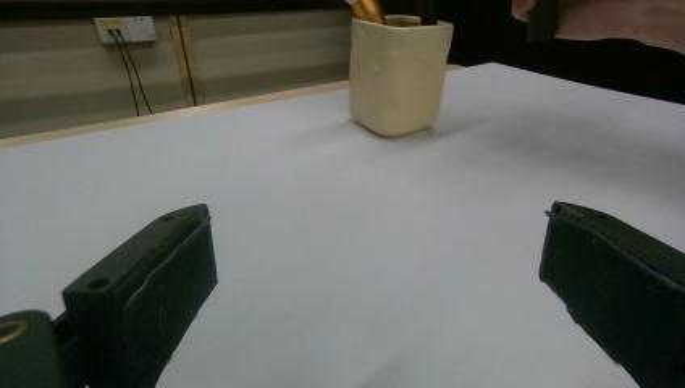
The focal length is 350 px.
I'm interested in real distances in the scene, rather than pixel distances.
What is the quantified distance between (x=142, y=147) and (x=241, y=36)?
1.27 metres

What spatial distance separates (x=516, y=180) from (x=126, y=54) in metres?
1.36

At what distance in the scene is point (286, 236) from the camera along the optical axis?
0.24 metres

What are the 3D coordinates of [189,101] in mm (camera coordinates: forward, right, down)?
(1420, -624, -380)

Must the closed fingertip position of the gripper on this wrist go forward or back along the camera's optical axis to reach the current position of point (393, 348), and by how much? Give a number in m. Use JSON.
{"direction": "forward", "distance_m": 0.058}

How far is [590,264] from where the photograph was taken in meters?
0.08

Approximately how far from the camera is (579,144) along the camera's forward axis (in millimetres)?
375

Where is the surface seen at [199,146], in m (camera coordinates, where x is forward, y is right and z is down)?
(0.345, -0.142, -0.048)

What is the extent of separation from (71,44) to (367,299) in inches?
53.90

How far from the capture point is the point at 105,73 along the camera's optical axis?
1.19m

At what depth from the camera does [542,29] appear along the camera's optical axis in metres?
0.33

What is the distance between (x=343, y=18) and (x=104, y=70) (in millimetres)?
1055

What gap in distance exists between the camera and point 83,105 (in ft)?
3.92

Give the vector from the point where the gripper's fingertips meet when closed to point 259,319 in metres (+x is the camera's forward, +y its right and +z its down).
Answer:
(0.070, -0.053, 0.058)

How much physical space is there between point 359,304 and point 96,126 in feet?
1.33

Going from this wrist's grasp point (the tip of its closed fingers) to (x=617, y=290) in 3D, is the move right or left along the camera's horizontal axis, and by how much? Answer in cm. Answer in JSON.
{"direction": "right", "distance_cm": 4.7}

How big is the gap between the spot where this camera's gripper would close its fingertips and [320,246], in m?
0.12

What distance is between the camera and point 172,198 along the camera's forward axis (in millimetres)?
272

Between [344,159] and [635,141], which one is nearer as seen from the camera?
[344,159]

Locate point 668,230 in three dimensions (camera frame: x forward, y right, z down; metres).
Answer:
(0.255, 0.238, 0.026)

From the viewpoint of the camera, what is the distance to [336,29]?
5.583ft

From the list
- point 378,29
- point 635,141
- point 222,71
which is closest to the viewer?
point 378,29

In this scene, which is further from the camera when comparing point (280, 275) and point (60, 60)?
point (60, 60)

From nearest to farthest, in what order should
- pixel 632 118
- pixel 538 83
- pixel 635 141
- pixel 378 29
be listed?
pixel 378 29 → pixel 635 141 → pixel 632 118 → pixel 538 83

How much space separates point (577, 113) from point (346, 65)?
1.53 metres

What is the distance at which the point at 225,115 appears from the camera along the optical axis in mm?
408
